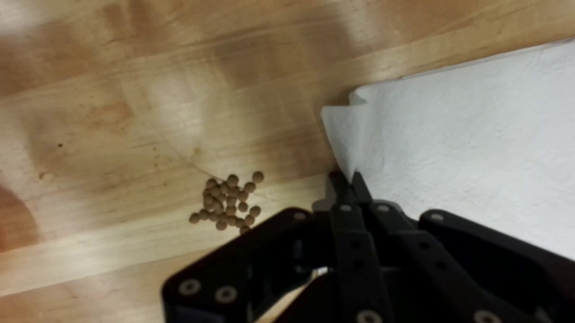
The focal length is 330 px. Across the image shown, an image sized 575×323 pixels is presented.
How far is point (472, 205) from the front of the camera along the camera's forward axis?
181 mm

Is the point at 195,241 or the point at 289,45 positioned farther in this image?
the point at 195,241

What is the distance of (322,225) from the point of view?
124mm

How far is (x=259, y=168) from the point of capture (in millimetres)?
177

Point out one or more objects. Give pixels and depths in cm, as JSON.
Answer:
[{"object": "thin white paper sheet", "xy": [467, 138], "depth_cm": 17.0}]

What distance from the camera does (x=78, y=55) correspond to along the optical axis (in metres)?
0.16

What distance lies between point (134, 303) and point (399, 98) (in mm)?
192

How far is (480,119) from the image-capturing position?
0.549ft

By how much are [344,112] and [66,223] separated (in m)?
0.17

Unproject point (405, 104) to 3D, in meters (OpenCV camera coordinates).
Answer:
(0.059, -0.029, 0.166)

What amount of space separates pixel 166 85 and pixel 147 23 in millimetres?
29

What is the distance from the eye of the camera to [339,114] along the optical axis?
0.545ft

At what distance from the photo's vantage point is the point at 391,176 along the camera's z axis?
17.6 centimetres

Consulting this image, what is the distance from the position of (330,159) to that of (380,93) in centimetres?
4.2

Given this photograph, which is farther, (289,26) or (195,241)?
(195,241)

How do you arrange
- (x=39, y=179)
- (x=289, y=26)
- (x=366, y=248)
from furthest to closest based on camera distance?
(x=39, y=179) → (x=289, y=26) → (x=366, y=248)

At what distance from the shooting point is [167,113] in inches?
6.67

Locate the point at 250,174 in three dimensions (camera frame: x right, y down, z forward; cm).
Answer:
(-2.1, 0.7, 17.8)
